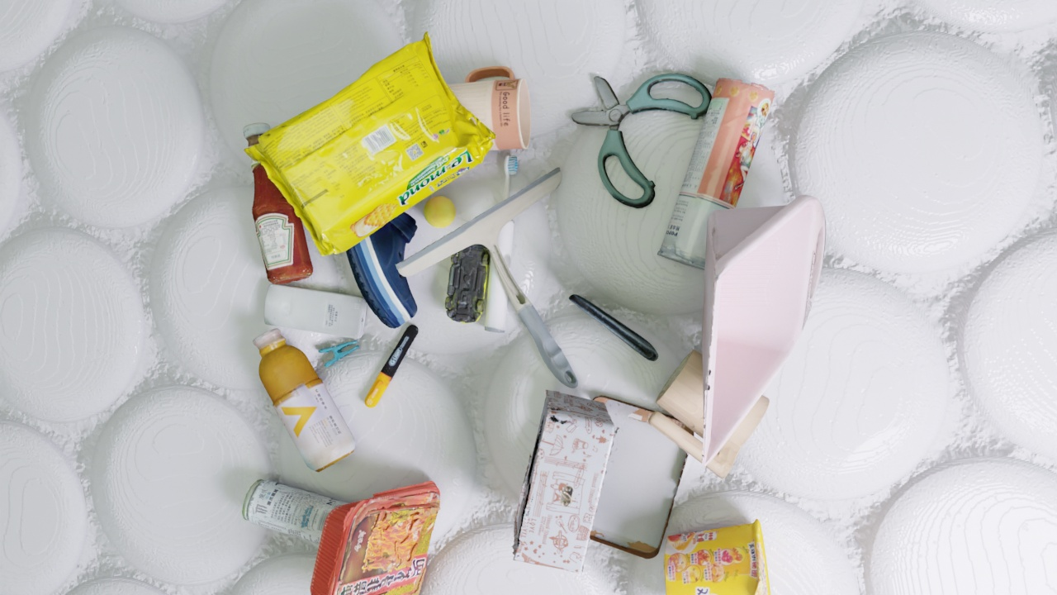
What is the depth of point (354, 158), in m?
0.82
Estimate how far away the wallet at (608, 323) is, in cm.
89.4
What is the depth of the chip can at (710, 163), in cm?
88.2
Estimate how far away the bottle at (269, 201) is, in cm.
97.6
